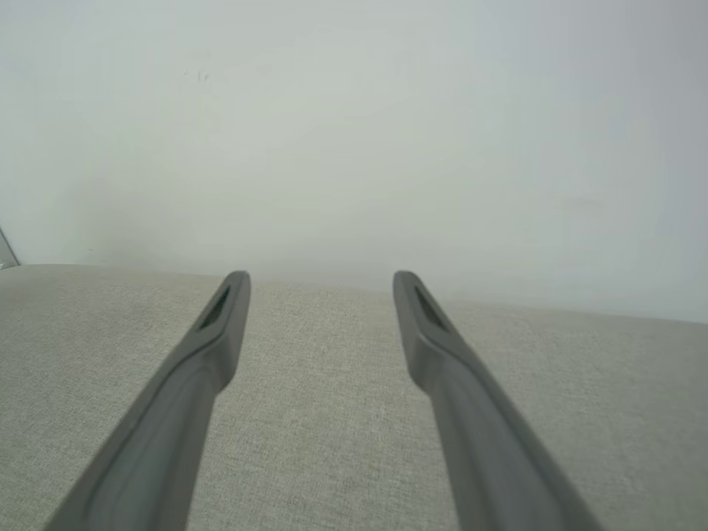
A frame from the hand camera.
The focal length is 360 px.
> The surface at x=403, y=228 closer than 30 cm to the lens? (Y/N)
N.
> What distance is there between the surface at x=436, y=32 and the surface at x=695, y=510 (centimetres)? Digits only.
49.6
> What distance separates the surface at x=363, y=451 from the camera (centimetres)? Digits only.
24.7
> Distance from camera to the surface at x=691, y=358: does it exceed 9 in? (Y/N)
Y.
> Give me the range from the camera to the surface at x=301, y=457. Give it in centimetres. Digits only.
24.2
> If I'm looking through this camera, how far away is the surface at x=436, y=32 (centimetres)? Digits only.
44.4
